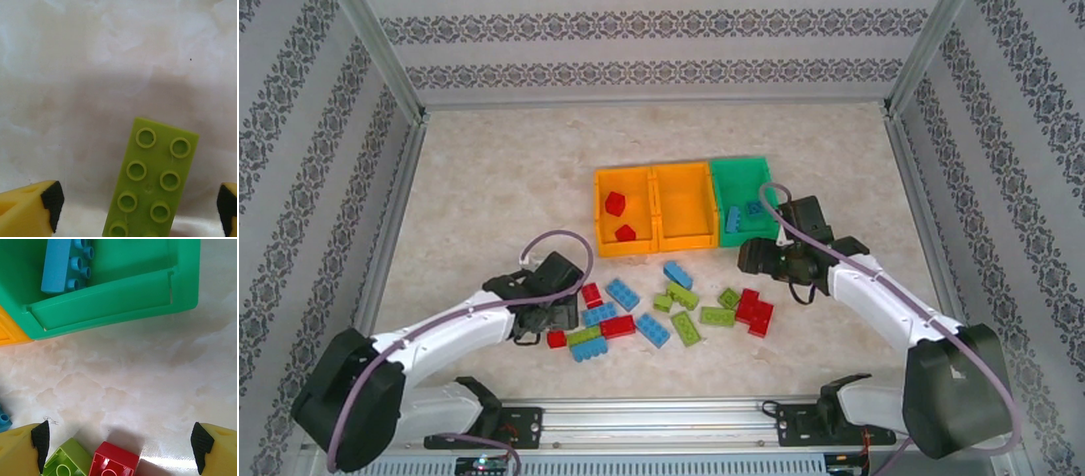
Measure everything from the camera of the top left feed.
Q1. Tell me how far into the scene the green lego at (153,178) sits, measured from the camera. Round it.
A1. 3 inches

